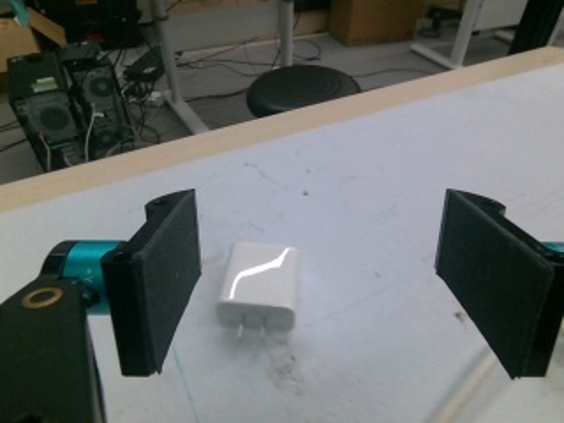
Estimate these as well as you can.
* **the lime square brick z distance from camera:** Not visible
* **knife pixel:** No knife in view
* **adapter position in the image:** (259, 286)
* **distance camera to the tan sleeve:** Tan sleeve not found
